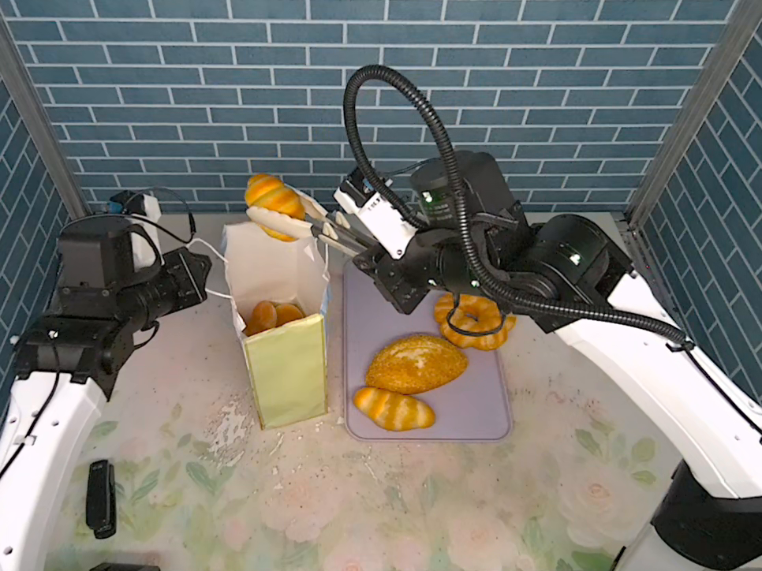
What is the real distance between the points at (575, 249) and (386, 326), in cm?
63.7
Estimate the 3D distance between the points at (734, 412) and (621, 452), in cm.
54.8
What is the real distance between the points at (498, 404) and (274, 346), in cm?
42.8
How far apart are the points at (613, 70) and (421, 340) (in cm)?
59.0
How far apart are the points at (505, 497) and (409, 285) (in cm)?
47.1
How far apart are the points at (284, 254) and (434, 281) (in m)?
0.43
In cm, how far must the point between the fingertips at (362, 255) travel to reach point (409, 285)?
10.2
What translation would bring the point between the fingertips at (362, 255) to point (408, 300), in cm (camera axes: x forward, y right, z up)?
-8.5, 4.3, -4.8
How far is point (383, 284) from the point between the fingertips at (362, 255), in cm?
10.8
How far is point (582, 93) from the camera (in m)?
1.06
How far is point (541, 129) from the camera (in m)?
1.12
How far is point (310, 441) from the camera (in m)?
0.92
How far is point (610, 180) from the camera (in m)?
1.22
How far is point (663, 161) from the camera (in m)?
1.16
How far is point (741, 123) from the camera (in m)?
0.97
